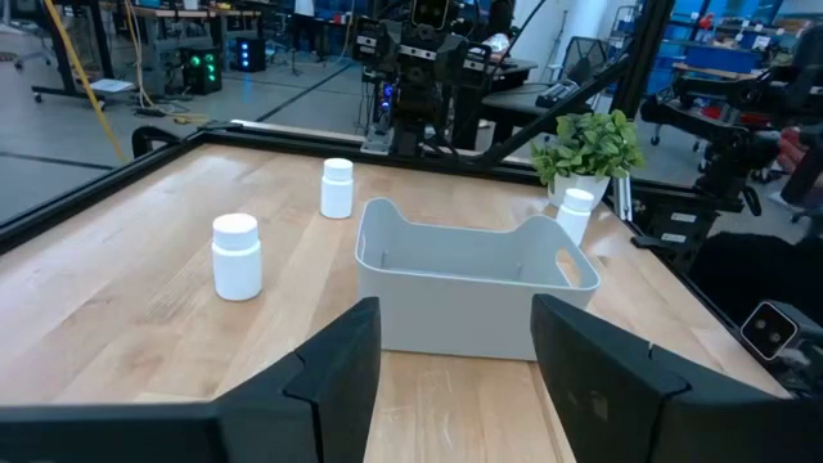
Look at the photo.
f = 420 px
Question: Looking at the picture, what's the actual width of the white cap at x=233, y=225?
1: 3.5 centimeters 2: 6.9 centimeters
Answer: 1

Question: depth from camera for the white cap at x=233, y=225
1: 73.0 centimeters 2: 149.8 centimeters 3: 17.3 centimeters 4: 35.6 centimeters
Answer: 4

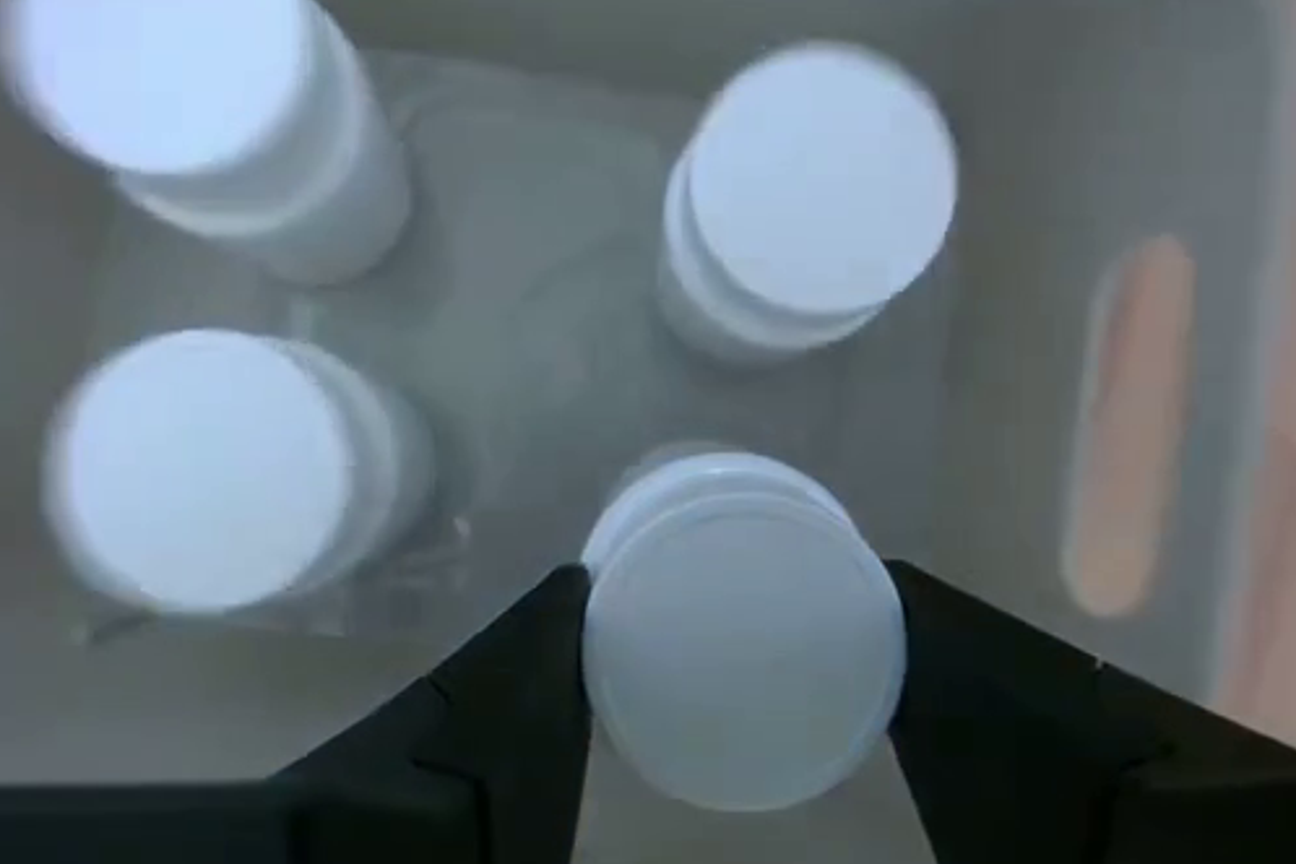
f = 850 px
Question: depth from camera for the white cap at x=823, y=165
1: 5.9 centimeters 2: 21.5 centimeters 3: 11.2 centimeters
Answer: 3

